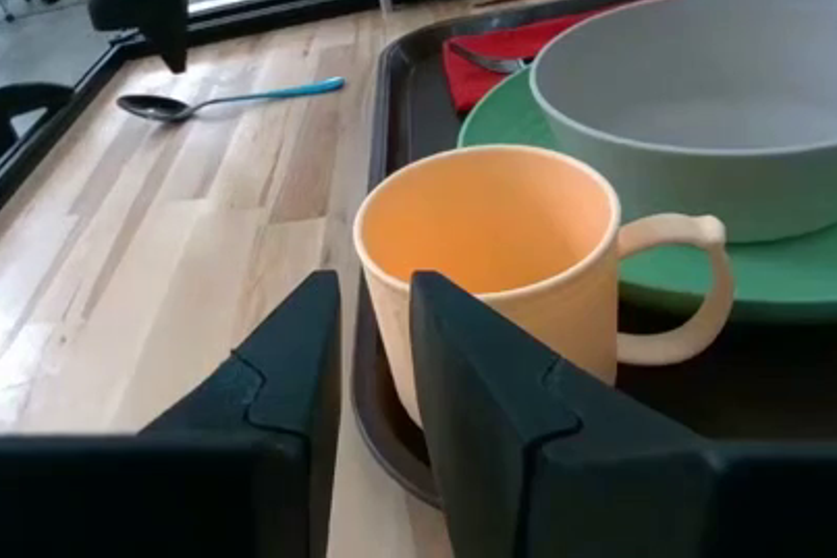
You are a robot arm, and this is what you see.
- the cup at (495, 214) side relative to gripper (left/right): right
- fingertips to the cup at (495, 214) along approach axis: 140 mm
- end effector lateral offset to the bowl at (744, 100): 218 mm right
- the bowl ahead of fingertips along the tool axis: 262 mm
